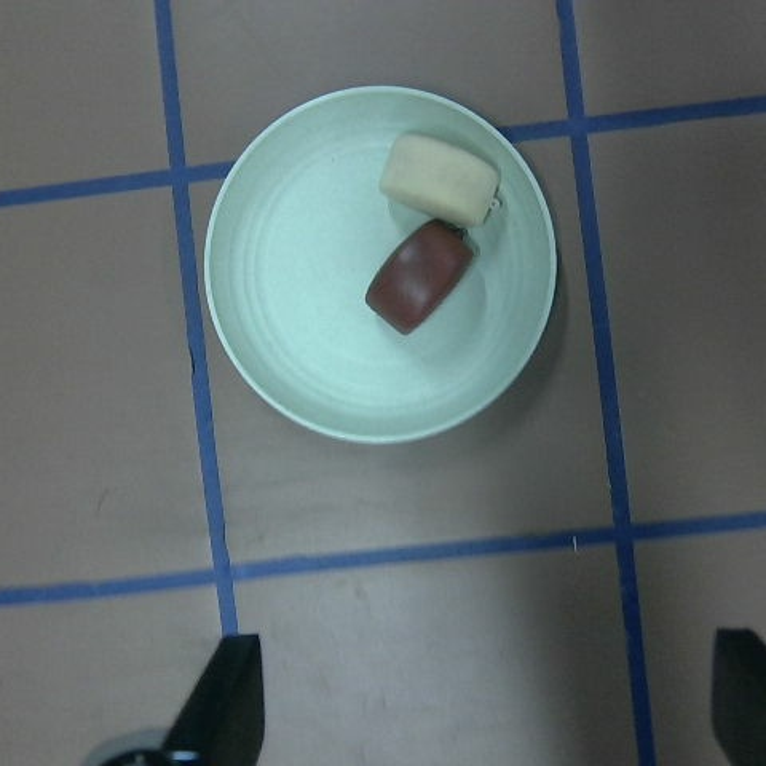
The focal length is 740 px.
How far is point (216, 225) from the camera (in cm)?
42.5
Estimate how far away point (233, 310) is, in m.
0.434
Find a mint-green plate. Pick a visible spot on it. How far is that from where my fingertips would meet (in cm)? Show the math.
Where the fingertips would meet: pixel (482, 650), depth ~ 16.0 cm
Mint-green plate: pixel (305, 227), depth ~ 44.2 cm
Forward = object depth - fingertip depth = 44.2 - 16.0 = 28.2 cm
Right of the fingertips ~ -8.5 cm
Down from the fingertips ~ -15.1 cm
Straight-line distance = sqrt(forward**2 + right**2 + down**2) = sqrt(28.2**2 + (-8.5)**2 + (-15.1)**2) = 33.1 cm
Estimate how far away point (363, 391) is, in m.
0.443
